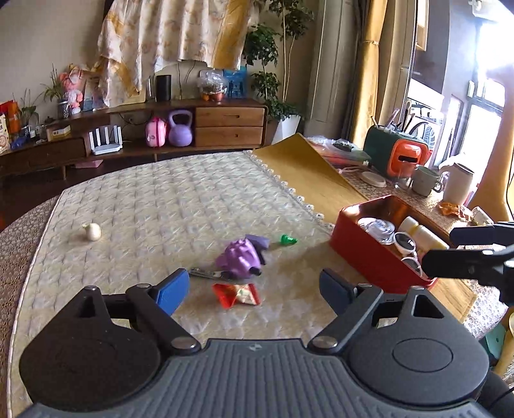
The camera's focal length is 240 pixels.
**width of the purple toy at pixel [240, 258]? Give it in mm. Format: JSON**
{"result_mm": 51}

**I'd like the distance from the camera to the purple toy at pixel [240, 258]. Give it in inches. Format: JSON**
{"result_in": 11.1}

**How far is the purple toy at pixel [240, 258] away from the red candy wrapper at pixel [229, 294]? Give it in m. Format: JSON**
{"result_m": 0.044}

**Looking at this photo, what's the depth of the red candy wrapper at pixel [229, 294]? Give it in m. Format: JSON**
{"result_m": 0.263}

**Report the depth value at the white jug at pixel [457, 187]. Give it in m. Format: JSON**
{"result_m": 0.530}

